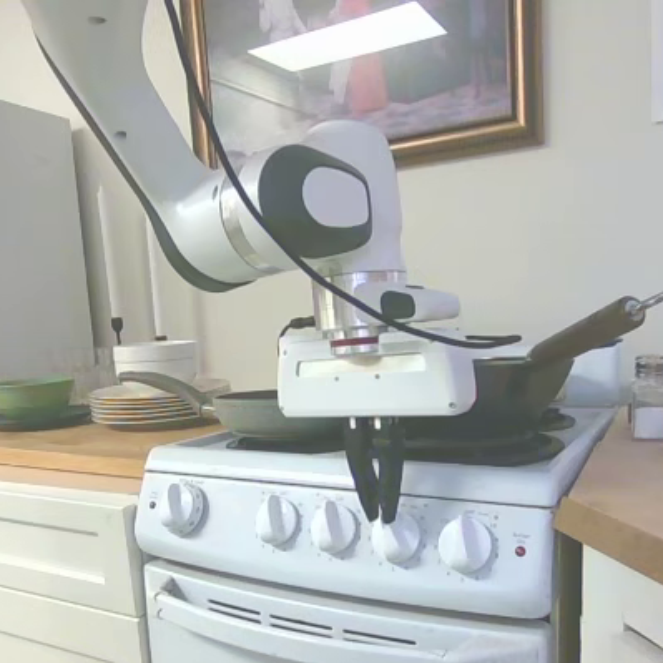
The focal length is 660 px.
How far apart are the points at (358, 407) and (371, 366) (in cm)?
4.0
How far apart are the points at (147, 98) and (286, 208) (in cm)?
15.5
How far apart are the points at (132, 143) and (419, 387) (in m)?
0.298
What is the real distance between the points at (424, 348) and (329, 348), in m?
0.100
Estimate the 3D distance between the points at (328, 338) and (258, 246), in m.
0.131
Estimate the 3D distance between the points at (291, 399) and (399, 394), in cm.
12.4
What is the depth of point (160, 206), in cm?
54.5
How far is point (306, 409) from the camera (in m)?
0.629
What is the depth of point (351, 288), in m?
0.556
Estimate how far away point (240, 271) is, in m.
0.538
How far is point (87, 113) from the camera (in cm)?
50.2
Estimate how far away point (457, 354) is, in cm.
53.8
